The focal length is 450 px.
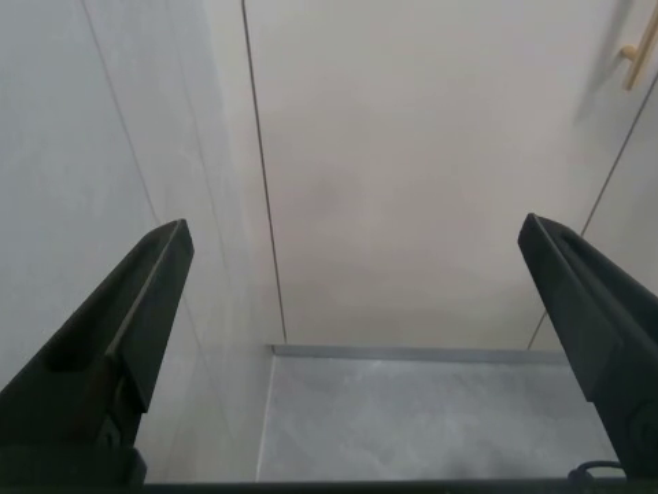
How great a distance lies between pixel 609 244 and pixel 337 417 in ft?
1.61

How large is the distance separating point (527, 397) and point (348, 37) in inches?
26.75

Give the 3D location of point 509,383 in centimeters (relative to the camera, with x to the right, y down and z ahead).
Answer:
(32.7, 24.7, 80.7)

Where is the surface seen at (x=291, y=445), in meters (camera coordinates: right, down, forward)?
(-0.062, 0.325, 0.727)

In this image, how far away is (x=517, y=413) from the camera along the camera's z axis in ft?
2.53

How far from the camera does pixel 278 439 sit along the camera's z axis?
0.73 metres

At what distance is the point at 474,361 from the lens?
82.9cm

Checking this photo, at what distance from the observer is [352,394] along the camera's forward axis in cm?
78.6

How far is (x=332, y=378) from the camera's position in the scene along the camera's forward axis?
80.5 cm

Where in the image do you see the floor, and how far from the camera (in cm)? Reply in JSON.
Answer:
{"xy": [395, 419], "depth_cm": 76.0}

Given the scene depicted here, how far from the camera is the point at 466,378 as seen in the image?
2.660ft

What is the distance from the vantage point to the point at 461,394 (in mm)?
791

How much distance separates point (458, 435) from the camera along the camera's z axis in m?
0.74
